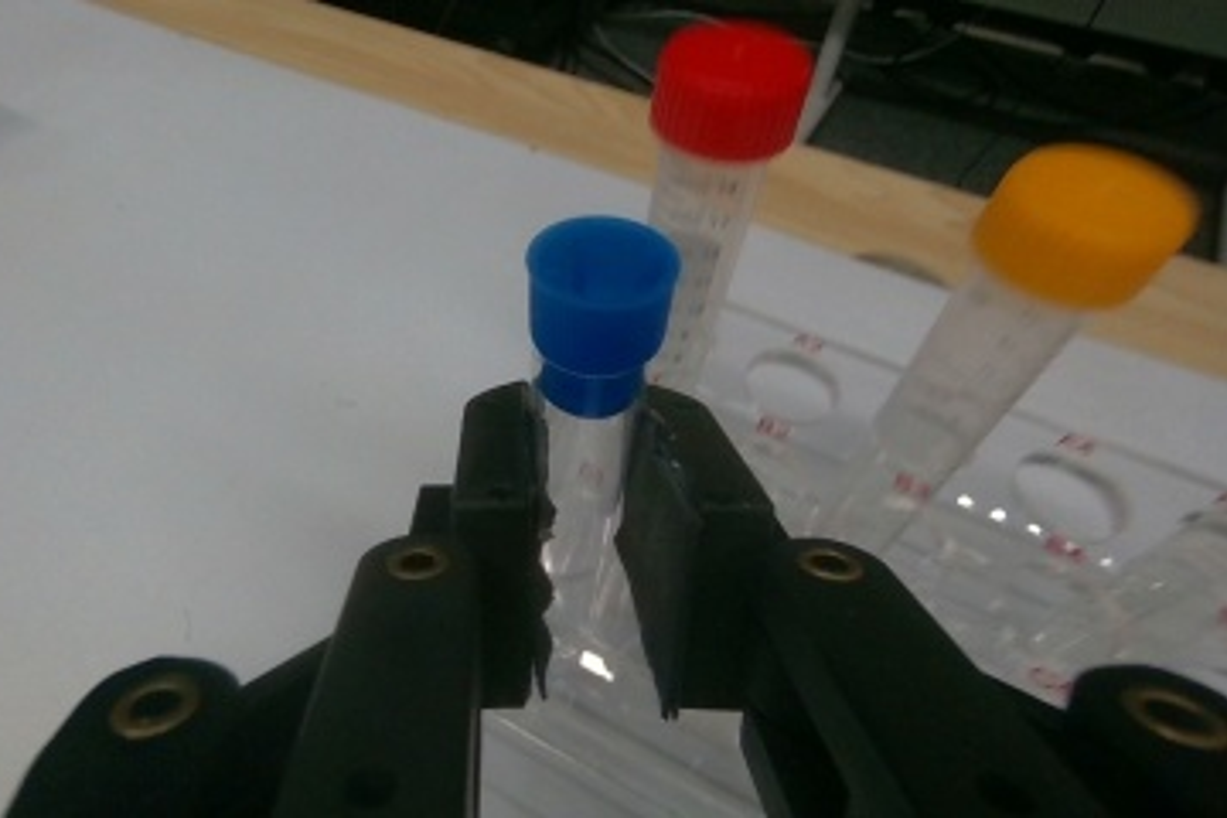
[request] Figure out the length of the blue cap. [millimetres] Tell me briefly.
[reply] Best guess, 20 millimetres.
[request] how wide would u say the blue cap is
[millimetres] Tell me briefly.
[reply] Around 12 millimetres, I'd say.
